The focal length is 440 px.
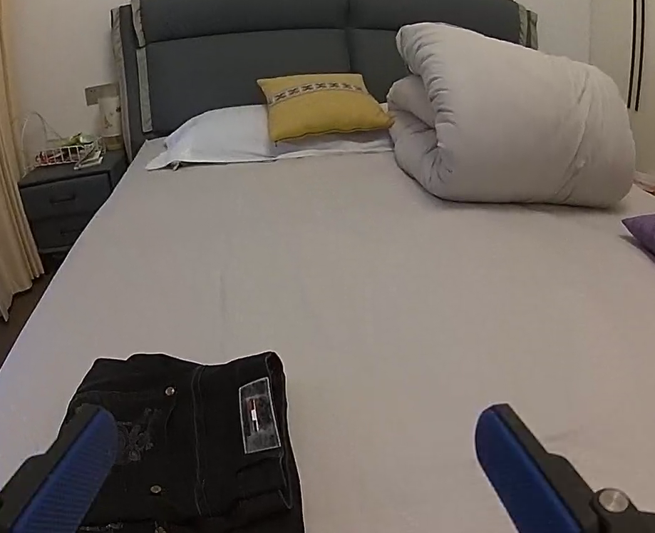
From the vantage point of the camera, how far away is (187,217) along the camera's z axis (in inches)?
38.09

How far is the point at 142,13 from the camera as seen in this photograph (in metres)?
1.60

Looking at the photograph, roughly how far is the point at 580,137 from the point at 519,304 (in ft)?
1.96

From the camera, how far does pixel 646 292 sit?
675mm

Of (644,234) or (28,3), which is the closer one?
(644,234)

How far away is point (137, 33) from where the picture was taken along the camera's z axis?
5.393ft

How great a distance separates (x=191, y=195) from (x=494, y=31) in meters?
1.84

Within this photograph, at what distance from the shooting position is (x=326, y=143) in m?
1.49

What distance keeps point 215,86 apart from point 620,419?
1.89 metres

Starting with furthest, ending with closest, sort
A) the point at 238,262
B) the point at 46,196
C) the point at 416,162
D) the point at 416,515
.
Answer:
the point at 46,196, the point at 416,162, the point at 238,262, the point at 416,515

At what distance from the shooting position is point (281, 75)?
1.85m

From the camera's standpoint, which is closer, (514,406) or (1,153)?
(514,406)

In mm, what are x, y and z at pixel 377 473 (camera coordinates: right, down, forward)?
(52, 202, 396)

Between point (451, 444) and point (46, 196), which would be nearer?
point (451, 444)

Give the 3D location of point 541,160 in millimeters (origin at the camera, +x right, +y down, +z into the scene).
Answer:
(527, -259, 966)

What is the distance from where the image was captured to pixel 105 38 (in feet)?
5.53

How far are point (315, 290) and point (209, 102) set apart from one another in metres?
1.44

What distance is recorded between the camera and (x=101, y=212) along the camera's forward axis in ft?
3.39

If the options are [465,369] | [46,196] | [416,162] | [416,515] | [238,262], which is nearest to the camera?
[416,515]

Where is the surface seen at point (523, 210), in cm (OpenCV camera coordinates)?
(48.8, -14.1, 100.9)

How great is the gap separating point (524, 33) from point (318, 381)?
7.675 feet

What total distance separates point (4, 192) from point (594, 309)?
2.00 m

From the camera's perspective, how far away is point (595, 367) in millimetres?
513
